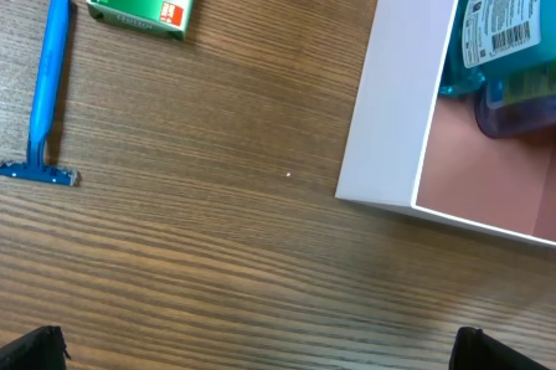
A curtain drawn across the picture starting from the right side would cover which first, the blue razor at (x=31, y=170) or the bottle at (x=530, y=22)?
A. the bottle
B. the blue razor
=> A
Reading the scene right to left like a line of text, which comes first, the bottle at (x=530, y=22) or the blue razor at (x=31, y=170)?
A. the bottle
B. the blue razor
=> A
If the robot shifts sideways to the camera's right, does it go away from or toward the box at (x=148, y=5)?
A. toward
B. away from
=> B
